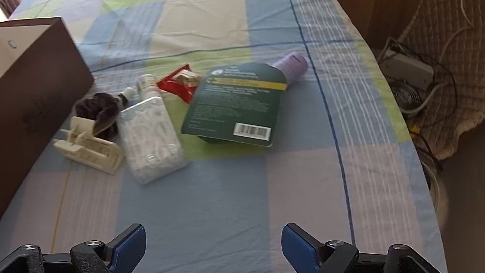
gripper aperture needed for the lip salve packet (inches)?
about 3.5 inches

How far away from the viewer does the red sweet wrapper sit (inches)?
about 13.1 inches

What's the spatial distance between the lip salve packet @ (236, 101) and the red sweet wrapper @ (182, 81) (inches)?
about 3.1 inches

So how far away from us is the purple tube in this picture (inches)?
about 12.4 inches

